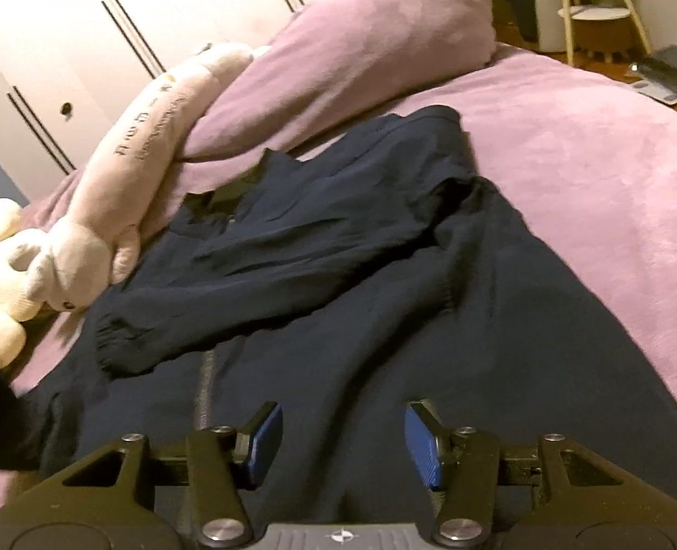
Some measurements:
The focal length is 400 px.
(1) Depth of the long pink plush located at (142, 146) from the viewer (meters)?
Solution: 0.611 meters
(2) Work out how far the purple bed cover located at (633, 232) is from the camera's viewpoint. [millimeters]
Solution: 216 millimeters
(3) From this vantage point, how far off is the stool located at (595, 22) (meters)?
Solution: 1.356 meters
